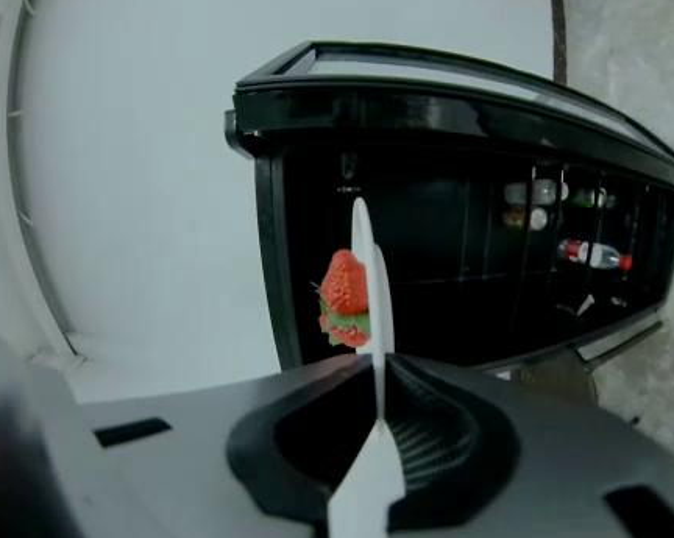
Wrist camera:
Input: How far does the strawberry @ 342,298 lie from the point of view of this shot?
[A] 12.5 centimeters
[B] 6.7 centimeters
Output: A
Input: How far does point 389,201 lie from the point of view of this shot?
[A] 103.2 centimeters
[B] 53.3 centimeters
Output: B
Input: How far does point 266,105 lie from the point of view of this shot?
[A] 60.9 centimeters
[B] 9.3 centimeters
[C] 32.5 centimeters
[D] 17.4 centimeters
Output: D
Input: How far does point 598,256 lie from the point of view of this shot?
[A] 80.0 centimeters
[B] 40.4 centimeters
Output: B
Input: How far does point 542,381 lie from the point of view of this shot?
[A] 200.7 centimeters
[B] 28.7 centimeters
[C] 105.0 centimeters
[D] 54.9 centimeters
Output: D
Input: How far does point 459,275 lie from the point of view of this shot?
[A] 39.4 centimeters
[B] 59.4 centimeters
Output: B
